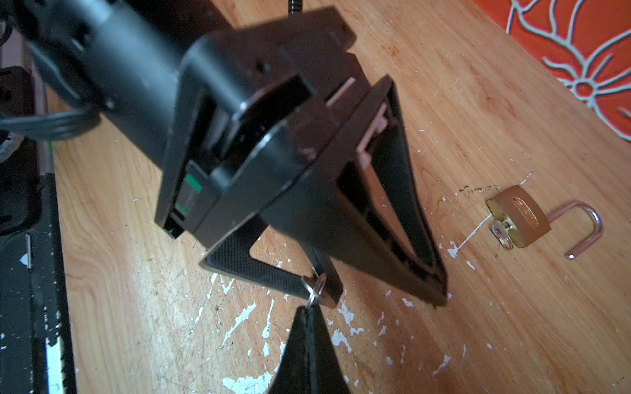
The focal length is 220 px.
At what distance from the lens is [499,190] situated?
0.278 meters

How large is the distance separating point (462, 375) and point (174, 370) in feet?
0.813

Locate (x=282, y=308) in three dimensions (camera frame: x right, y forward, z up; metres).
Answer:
(-0.024, 0.203, -0.102)

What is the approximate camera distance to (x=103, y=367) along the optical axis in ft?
0.572

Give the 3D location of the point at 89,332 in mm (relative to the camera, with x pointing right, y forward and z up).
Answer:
(-179, 182, -110)

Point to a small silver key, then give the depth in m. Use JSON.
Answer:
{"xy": [501, 234], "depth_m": 0.253}

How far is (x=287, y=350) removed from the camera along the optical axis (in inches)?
2.72

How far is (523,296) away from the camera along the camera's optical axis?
23.0cm

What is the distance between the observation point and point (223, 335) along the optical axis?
0.625 feet

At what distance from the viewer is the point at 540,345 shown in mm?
214

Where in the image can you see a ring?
(316, 289)

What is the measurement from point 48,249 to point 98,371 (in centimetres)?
11.6

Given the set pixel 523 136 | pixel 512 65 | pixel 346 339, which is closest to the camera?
pixel 346 339

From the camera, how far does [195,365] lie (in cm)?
18.1

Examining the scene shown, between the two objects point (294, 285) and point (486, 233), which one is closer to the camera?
point (294, 285)

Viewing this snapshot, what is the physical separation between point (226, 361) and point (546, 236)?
0.366m

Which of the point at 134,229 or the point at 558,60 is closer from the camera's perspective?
the point at 134,229

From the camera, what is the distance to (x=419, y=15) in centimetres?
40.6

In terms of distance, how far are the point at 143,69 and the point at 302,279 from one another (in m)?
0.110
